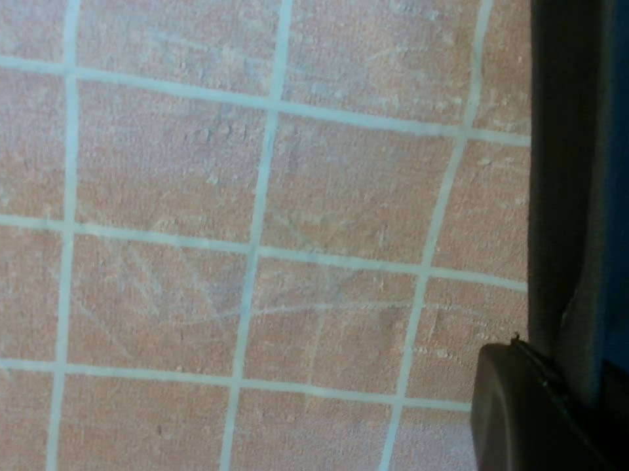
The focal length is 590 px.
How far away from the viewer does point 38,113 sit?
0.479ft

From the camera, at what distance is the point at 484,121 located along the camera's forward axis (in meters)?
0.16

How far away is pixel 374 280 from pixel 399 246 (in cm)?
1.2

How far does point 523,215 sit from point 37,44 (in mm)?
132

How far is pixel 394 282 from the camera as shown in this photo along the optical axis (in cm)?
16.6

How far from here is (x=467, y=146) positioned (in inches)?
6.24

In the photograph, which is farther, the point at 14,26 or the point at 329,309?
the point at 329,309

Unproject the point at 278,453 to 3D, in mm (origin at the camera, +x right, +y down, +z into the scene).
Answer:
(-11, 65, 176)

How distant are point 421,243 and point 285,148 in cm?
4.6

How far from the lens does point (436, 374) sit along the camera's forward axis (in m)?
0.17

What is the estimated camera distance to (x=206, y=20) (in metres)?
0.14

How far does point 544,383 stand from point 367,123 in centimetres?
8.0

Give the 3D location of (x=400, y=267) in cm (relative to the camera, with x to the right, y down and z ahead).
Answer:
(2.4, 0.9, 16.6)

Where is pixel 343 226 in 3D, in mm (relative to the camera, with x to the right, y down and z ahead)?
(8, -3, 161)

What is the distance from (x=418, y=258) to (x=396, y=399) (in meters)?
0.04

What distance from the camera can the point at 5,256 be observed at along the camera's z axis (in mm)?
154

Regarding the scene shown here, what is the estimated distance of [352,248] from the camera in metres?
0.16

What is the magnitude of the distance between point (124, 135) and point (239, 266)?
0.04m

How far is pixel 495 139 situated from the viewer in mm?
159
